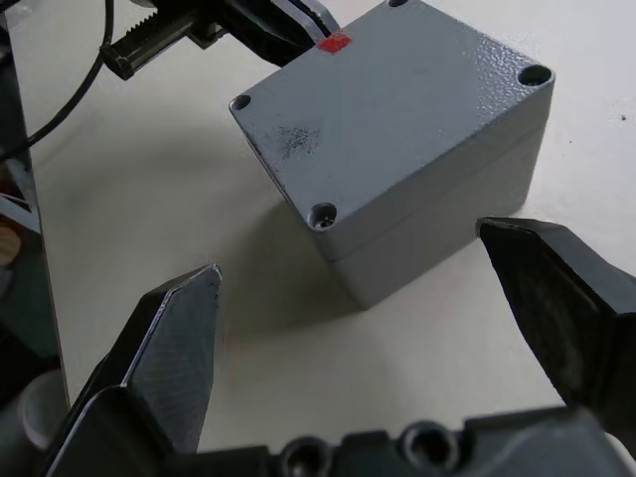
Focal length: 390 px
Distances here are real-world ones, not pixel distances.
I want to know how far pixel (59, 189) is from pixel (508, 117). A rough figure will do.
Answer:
Roughly 28cm.
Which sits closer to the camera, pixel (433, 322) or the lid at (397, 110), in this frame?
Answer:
the lid at (397, 110)
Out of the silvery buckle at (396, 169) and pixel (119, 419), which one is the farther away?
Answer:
The camera can't see the silvery buckle from here.
